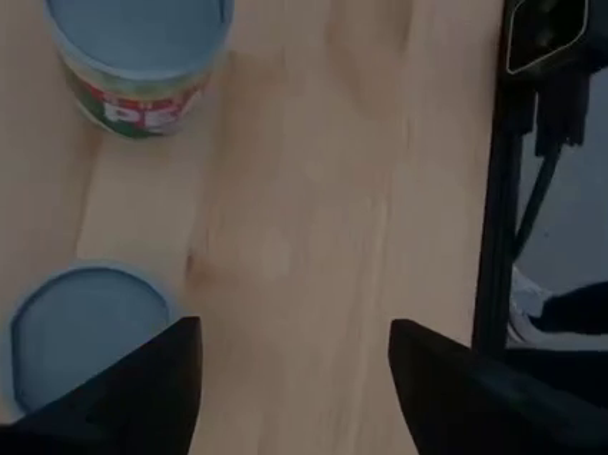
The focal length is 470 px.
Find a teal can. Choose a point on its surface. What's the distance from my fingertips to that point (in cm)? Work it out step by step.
Where the fingertips would meet: at (303, 343), depth ≈ 11.0 cm
Teal can: at (86, 338), depth ≈ 16.7 cm
Ahead = object depth - fingertip depth = 16.7 - 11.0 = 5.7 cm
Right of the fingertips ≈ -7.3 cm
Down from the fingertips ≈ 0.8 cm
Total distance = sqrt(ahead^2 + right^2 + down^2) = sqrt(5.7^2 + (-7.3)^2 + 0.8^2) = 9.3 cm
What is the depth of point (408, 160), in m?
0.238
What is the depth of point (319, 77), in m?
0.230
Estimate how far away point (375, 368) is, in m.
0.222
